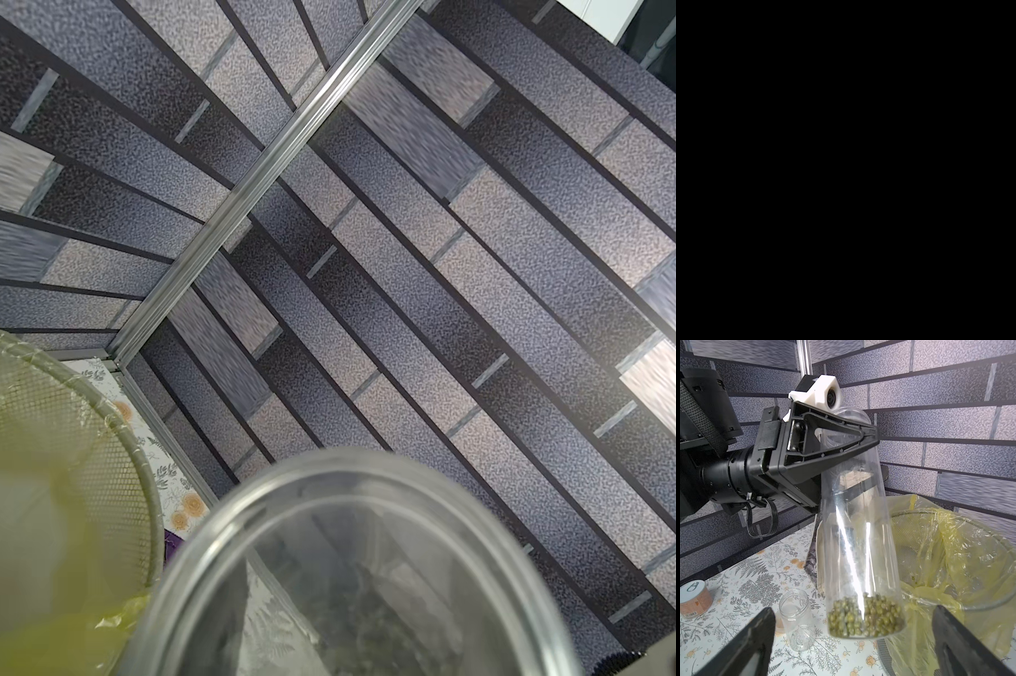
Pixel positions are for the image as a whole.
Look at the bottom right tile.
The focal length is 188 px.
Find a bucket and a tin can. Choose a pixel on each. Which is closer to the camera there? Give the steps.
Bucket: pixel (998, 541), depth ≈ 31.8 cm
Tin can: pixel (692, 598), depth ≈ 51.1 cm
Compare the depths: 31.8 < 51.1
Closer to the camera: bucket
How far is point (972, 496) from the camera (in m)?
0.56
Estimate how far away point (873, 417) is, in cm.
68.7
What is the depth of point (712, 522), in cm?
67.3
